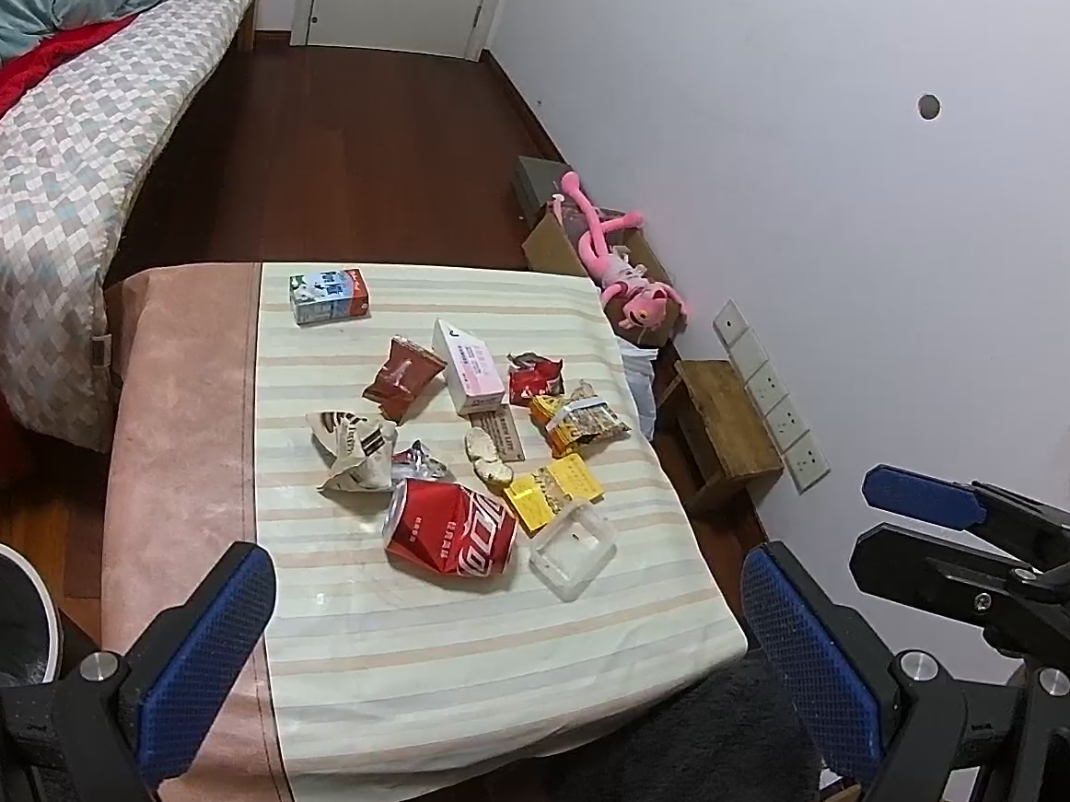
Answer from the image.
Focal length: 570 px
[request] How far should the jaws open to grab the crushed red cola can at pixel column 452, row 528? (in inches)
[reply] 4.4 inches.
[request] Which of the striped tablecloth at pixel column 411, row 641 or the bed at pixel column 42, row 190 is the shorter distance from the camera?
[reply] The striped tablecloth.
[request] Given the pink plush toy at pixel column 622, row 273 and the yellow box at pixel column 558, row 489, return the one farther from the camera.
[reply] The pink plush toy.
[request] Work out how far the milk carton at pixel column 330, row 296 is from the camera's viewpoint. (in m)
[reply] 0.630 meters.
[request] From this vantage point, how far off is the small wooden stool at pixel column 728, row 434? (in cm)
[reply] 107.2 centimeters.
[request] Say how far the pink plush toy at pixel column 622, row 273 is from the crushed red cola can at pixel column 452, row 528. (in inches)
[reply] 37.3 inches.
